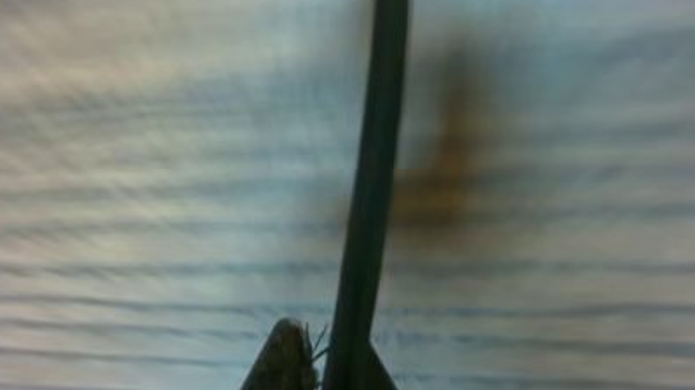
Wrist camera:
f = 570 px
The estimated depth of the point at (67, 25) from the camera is 127 millimetres.
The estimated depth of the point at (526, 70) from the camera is 116 millimetres.
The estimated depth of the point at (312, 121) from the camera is 124 millimetres.
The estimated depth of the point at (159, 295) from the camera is 137 millimetres.
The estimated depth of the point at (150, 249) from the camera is 135 millimetres.
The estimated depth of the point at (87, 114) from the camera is 131 millimetres.
